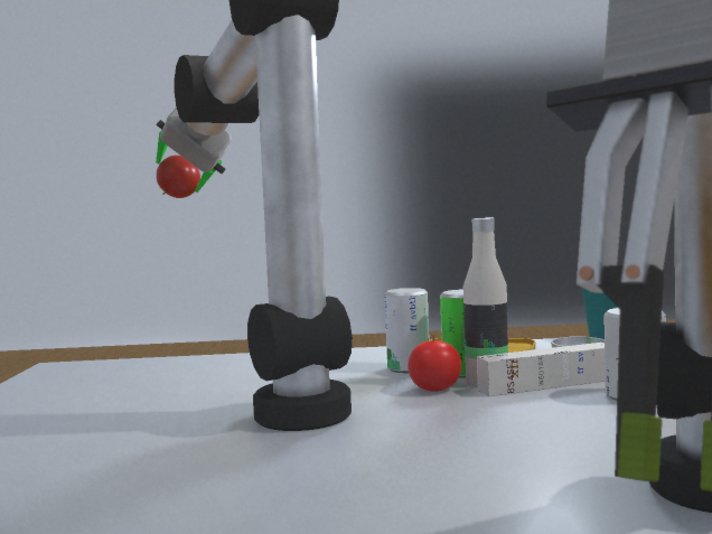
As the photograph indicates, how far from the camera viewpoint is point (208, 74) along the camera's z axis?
3.365ft

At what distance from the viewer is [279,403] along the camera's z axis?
0.89 meters

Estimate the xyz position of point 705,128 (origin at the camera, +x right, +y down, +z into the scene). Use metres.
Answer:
(0.265, -0.105, 0.571)

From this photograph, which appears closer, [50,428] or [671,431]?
[671,431]

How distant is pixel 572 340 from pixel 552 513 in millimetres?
595

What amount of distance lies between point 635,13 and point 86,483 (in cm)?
69.0

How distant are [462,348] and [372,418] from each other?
223 mm

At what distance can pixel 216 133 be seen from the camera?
114.3 centimetres

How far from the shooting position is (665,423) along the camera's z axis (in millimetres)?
847

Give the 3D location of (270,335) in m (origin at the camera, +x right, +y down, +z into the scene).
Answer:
(-0.099, 0.079, 0.885)

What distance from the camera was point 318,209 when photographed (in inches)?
35.57

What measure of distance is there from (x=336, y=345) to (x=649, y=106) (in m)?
0.70

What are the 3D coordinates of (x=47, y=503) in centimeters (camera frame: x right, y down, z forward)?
(-28.4, 21.8, 71.1)

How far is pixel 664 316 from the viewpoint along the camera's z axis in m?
0.93

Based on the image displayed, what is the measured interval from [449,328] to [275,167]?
1.227 feet

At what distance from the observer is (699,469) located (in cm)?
61.6

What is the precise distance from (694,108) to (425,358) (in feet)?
2.58

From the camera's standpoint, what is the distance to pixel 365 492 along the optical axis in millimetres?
697

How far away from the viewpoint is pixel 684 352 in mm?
627
